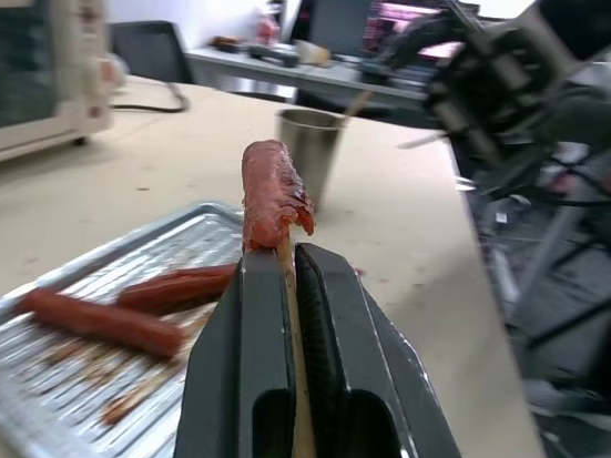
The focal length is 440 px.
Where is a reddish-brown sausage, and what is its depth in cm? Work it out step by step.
Pixel: (126, 327)
Edge pixels: (21, 300), (182, 343)
Apparent size = √((182 − 21)² + (343 − 300)²) = 167 px
Real size ≈ 9.4 cm
Distance = focal length × real size / apparent size = 440 × 9.4 / 167 = 24.8 cm
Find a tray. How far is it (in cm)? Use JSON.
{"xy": [87, 410], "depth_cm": 19.1}
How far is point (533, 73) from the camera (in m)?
0.232
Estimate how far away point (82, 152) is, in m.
0.487
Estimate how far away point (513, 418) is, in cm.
22.0
